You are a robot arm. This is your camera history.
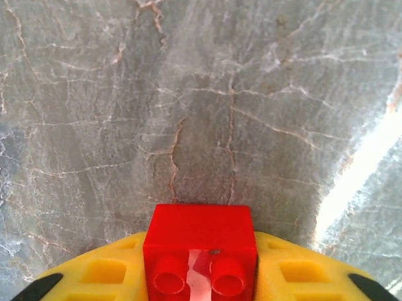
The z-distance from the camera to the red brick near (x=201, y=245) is 7.0 cm.
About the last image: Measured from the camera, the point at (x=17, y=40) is 7.8 cm away.
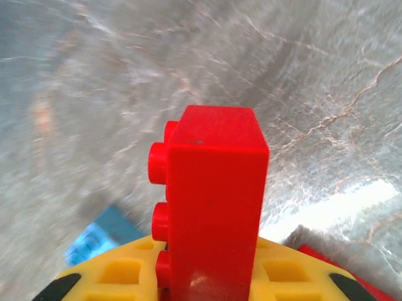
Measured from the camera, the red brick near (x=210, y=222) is 5.5 cm away.
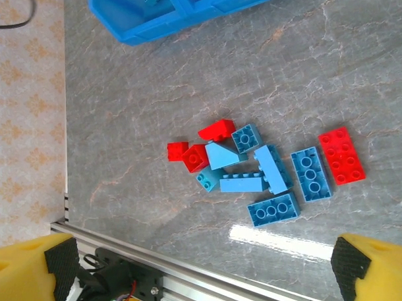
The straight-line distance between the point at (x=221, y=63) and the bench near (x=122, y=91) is 23.5 cm.
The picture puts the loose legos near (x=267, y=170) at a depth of 33.5 cm.
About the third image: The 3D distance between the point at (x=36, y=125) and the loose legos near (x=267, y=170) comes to 62.7 cm.
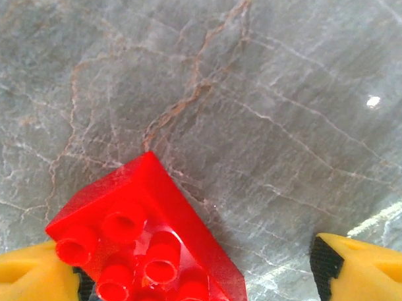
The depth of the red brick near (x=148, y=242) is 6.9 cm.
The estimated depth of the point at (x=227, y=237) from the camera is 9.2 cm.
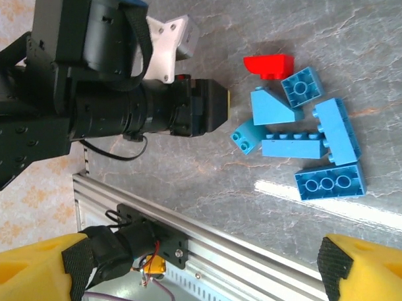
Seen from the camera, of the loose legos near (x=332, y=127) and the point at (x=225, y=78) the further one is the point at (x=225, y=78).
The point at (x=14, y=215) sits 60.4 cm from the camera.
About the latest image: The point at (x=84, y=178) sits 66.5 cm from the camera.
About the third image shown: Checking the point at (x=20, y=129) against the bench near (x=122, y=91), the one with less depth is the bench near (x=122, y=91).
